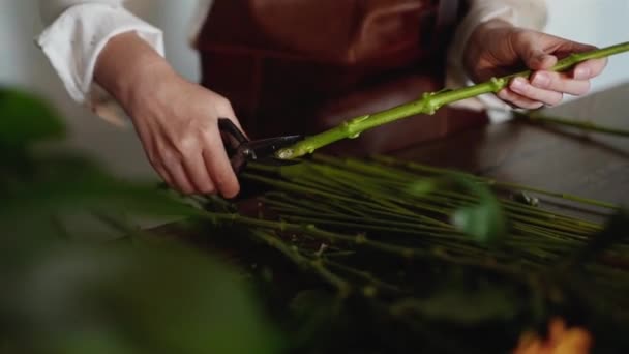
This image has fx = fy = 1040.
Q: Straight-line distance, the green stem @ (x=303, y=261) to the scissors @ (x=252, y=147), in cm? Format: JSON
A: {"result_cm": 22}
